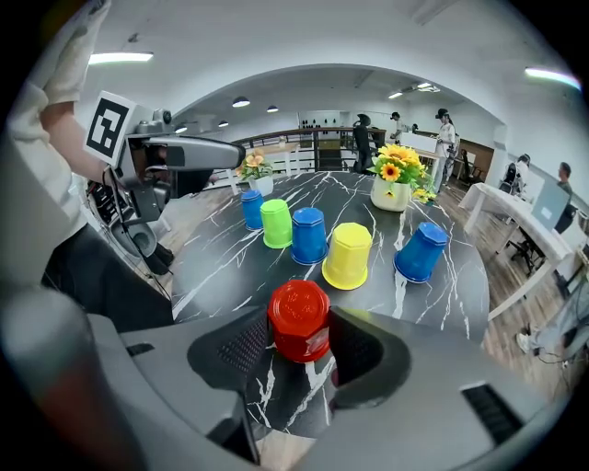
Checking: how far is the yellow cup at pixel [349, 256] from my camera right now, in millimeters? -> 165 mm.
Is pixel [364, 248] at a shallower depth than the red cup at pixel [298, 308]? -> No.
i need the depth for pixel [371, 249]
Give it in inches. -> 9.8 in.
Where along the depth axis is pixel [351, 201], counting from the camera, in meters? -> 0.395 m.
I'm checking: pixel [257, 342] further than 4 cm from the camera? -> Yes.
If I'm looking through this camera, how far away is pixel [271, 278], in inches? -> 8.8 in.
